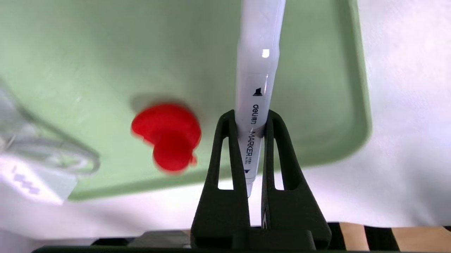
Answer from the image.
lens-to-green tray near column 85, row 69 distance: 15.9 cm
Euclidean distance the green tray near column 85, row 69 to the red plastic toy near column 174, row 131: 7.7 cm
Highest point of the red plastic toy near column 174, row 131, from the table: 4.2 cm
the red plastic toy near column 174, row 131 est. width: 3.6 cm
